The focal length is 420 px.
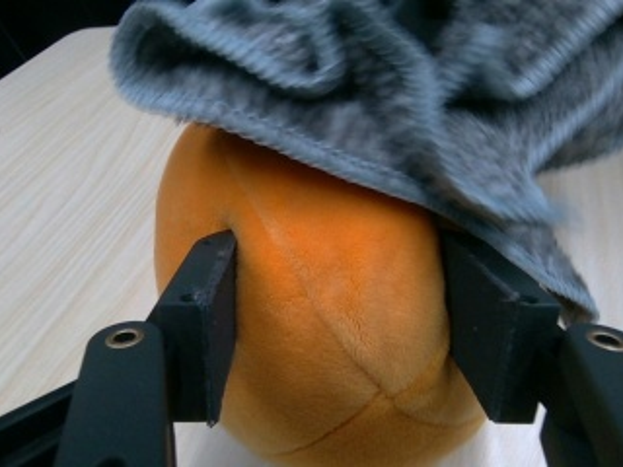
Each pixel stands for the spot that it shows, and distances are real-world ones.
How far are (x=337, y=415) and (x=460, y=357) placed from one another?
0.090 ft

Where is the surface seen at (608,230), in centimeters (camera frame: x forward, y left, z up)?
(20.9, -14.5, 0.1)

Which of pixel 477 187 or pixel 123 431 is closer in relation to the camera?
pixel 123 431

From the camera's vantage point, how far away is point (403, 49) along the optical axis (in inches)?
3.59

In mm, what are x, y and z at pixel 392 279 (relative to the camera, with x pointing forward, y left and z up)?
(82, -16, -9)

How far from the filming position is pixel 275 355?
83 millimetres

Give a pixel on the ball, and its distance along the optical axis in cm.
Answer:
(326, 312), 8.0 cm

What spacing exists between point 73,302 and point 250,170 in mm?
188

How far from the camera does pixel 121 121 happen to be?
355 mm

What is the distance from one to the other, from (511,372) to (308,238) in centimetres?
4.2

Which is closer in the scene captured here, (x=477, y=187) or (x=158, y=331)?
(x=158, y=331)

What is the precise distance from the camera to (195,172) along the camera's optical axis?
96 millimetres

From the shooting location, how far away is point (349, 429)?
84 millimetres

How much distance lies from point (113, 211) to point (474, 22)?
247 millimetres

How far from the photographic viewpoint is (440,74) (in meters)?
0.10

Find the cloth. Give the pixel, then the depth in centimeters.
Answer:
(394, 88), 9.4 centimeters

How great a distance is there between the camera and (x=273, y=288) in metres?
0.08

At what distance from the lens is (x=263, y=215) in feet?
0.28

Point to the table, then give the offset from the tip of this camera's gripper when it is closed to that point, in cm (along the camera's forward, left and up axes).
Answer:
[12,253], offset (14.7, 19.6, -0.5)

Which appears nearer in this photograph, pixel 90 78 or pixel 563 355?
pixel 563 355
